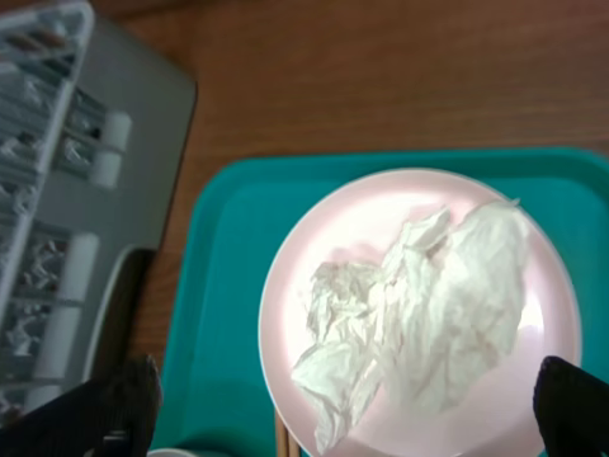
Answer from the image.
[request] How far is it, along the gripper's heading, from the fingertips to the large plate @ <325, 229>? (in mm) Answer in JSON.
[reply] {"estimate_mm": 181}
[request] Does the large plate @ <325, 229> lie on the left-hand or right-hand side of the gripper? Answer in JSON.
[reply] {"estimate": "left"}
